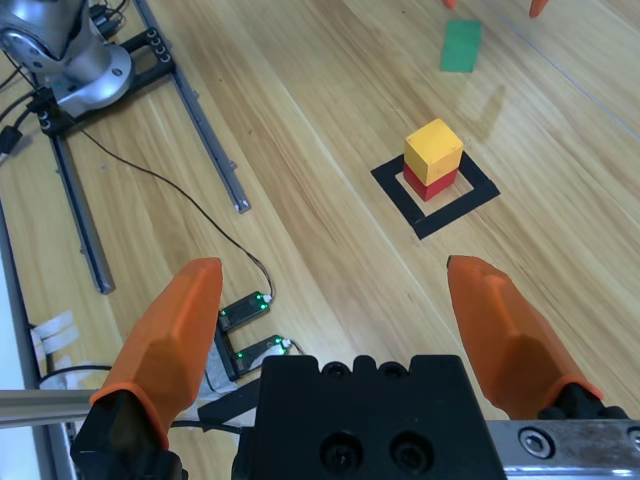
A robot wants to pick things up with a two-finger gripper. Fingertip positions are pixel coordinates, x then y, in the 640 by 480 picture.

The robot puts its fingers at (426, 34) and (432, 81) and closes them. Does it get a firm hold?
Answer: No

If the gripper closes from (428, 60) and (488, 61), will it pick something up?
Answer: Yes

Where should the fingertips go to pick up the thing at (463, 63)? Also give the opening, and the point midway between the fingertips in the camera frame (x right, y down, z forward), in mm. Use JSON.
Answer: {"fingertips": [[434, 52], [484, 54]], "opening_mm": 60, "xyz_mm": [172, -241, 480]}

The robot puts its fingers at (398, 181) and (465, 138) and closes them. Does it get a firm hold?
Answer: Yes

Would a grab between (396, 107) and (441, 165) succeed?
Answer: No

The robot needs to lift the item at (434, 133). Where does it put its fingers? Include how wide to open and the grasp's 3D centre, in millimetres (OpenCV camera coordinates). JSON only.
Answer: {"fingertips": [[400, 142], [463, 176]], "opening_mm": 73, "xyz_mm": [112, -90, 394]}

